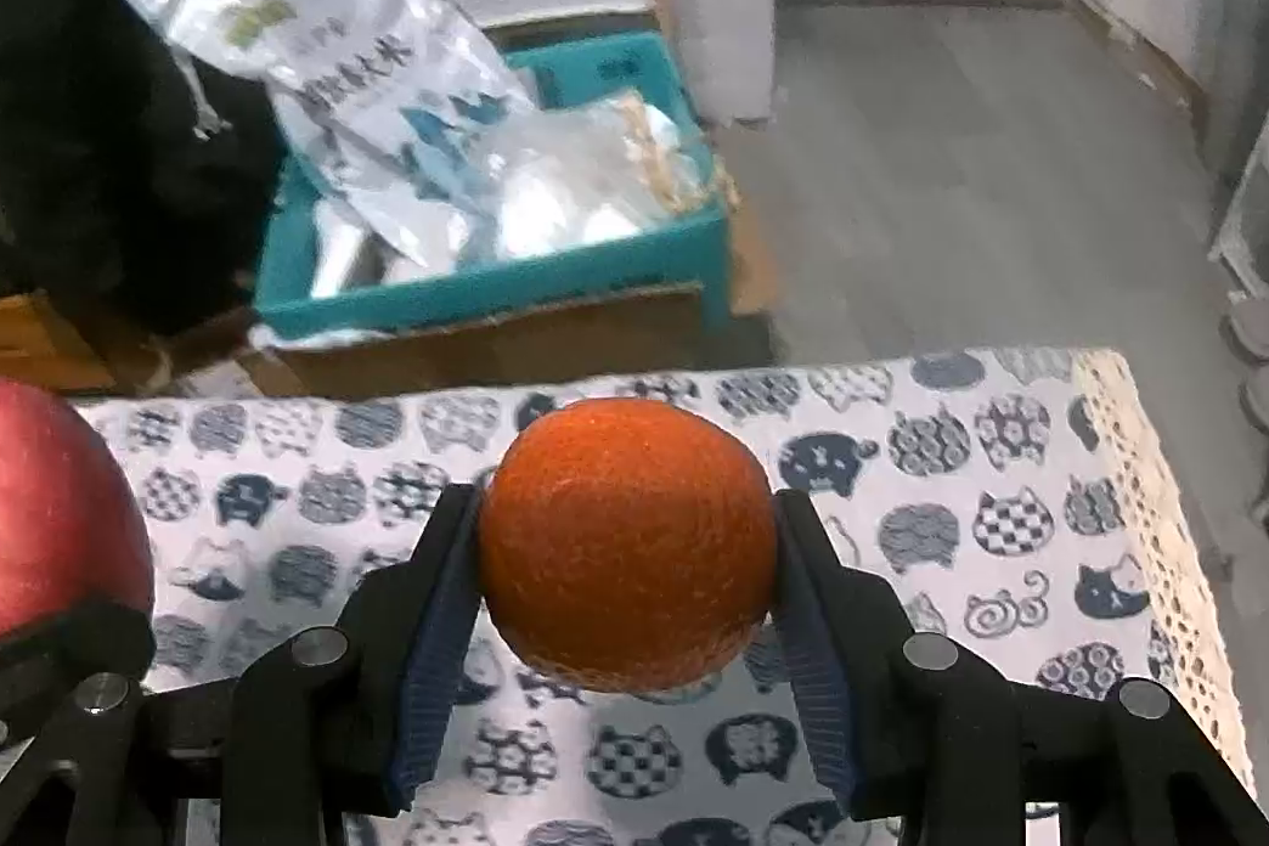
<question>Width across the orange at [629, 519], please.</question>
<answer>1.6 inches</answer>
<question>Along the viewing direction, how far away is the top red apple?</question>
<answer>3.7 inches</answer>
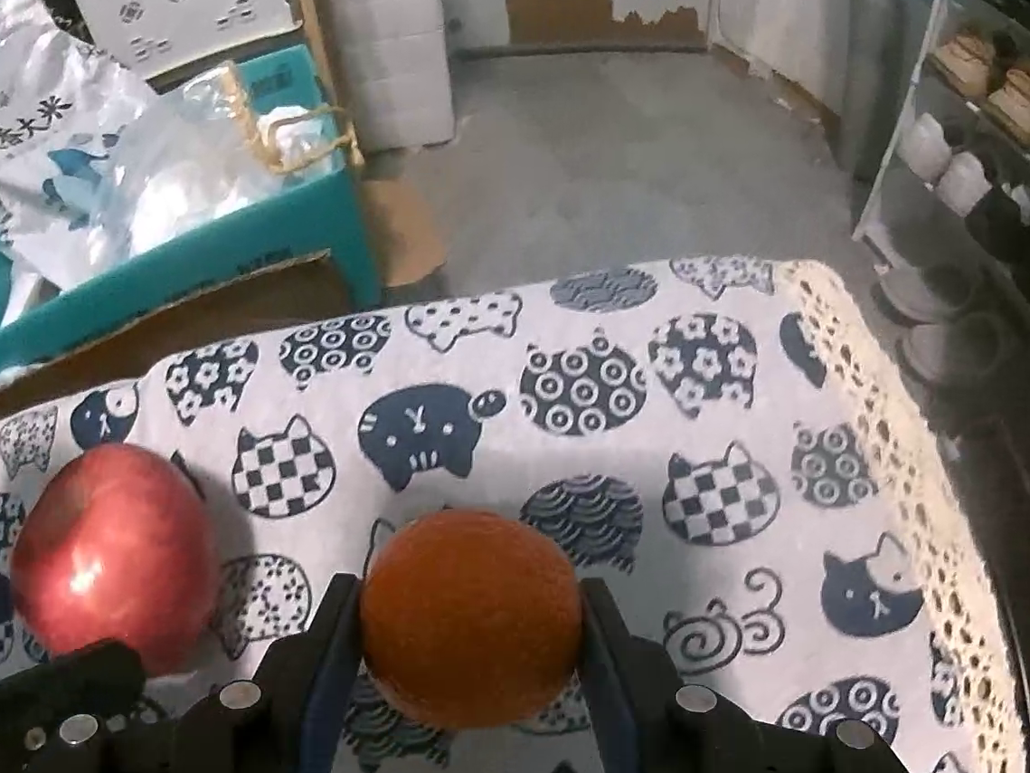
<question>Along the viewing direction, how far away is the red apple?</question>
<answer>4.9 inches</answer>
